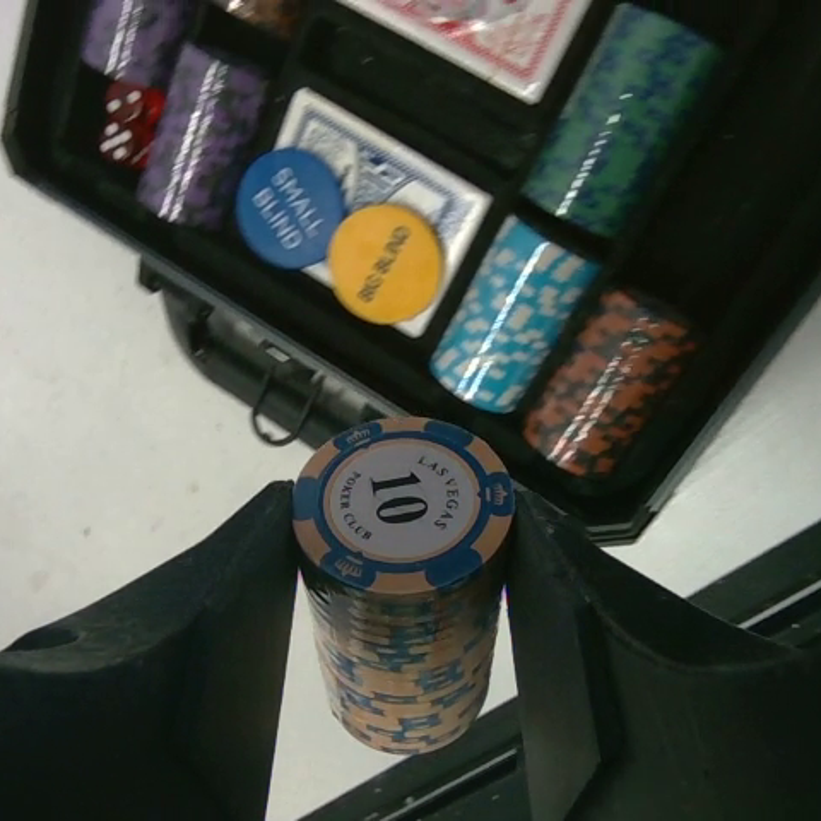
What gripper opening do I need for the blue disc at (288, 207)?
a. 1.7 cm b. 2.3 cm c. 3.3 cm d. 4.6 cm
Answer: d
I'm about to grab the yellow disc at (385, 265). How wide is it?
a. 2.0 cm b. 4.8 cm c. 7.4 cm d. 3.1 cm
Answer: b
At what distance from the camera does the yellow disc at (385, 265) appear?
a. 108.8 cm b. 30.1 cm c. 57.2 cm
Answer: b
